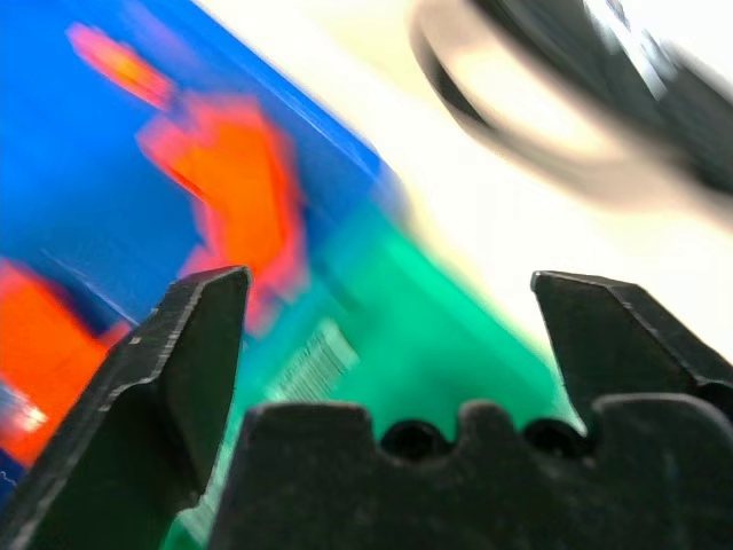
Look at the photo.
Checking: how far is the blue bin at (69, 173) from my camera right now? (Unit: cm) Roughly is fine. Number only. 20
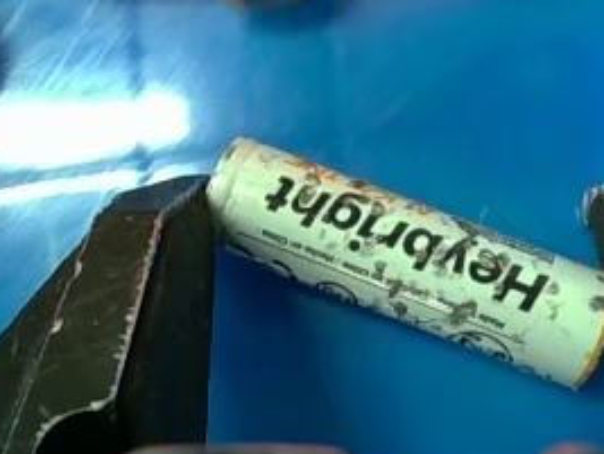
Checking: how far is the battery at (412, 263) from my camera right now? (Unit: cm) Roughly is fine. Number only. 10
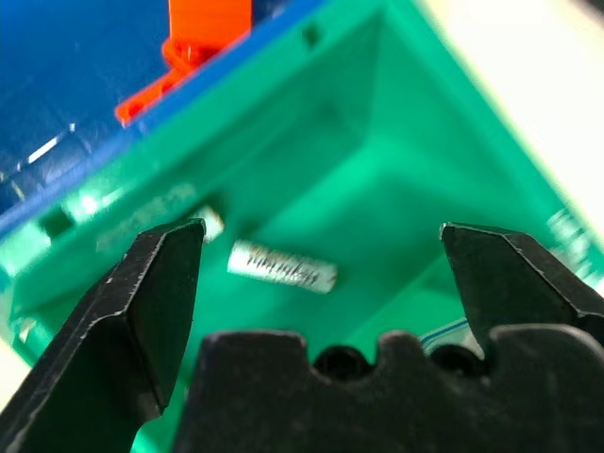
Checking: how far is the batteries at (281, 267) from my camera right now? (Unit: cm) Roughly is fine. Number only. 18
